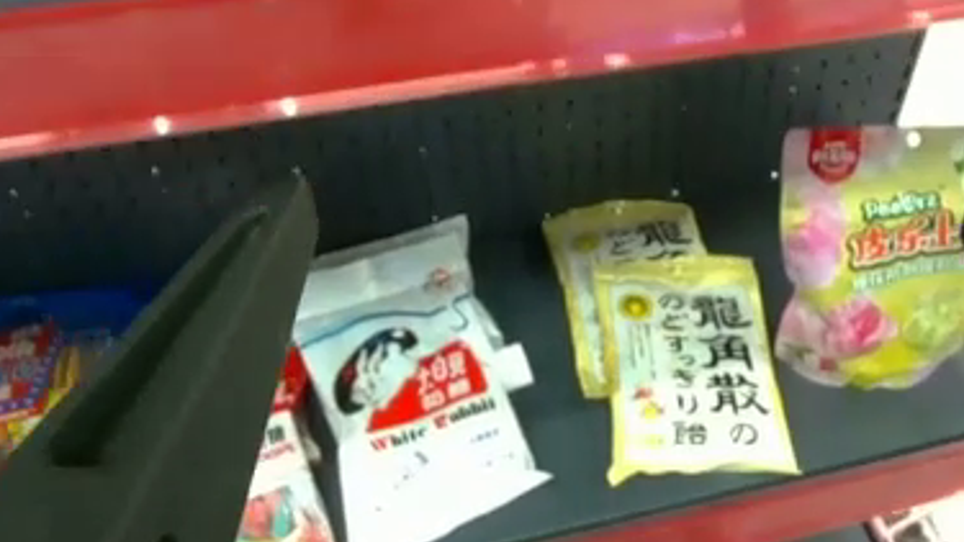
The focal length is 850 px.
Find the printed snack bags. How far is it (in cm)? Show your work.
Position in the image: (700, 363)
Edges: (607, 373), (773, 359)
Apparent span = √((773 - 607)² + (373 - 359)²) = 167 px
Real span ≈ 12.6 cm
Depth = focal length × real span / apparent span = 850 × 12.6 / 167 = 64.1 cm
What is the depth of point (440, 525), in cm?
55.2
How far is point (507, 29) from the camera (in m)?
0.261
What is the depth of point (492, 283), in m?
0.695
